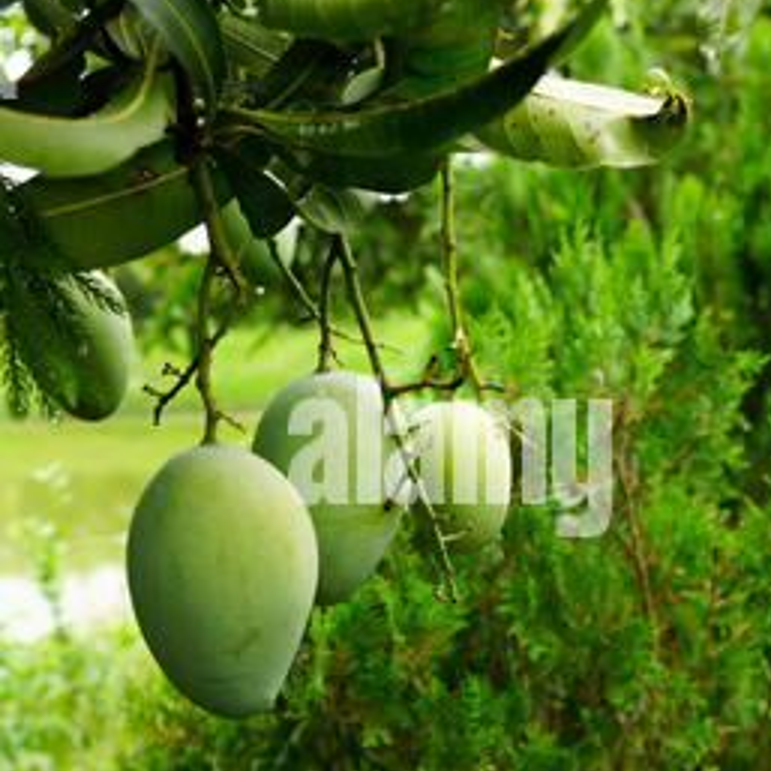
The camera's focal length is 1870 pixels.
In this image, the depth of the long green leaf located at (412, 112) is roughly 737 millimeters.
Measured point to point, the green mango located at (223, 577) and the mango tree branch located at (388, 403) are 162 millimeters apart.
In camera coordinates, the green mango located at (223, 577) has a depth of 847 millimeters.
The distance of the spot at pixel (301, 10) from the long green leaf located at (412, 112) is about 61 millimeters.
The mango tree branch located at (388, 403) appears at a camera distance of 965 millimeters.
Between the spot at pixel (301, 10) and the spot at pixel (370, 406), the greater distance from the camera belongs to the spot at pixel (370, 406).
